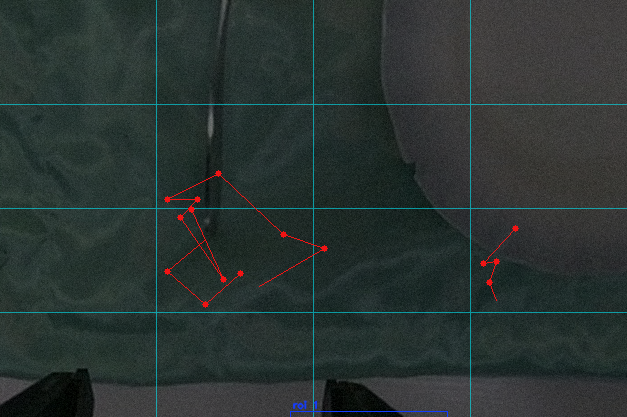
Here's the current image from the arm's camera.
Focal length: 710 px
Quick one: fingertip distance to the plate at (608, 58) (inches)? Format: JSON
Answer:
{"result_in": 10.2}
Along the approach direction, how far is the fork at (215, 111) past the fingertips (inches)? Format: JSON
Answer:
{"result_in": 7.2}
